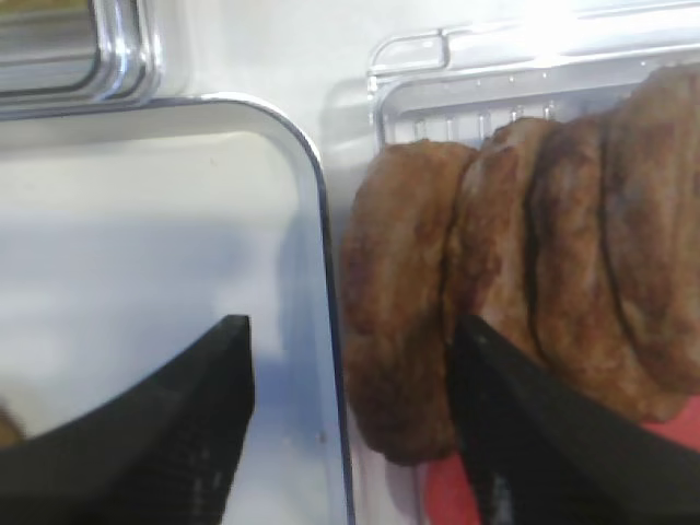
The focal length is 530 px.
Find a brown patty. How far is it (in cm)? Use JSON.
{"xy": [392, 251], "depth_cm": 12.0}
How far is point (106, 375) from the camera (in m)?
0.20
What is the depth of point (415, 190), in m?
0.12
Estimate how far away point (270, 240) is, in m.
0.19
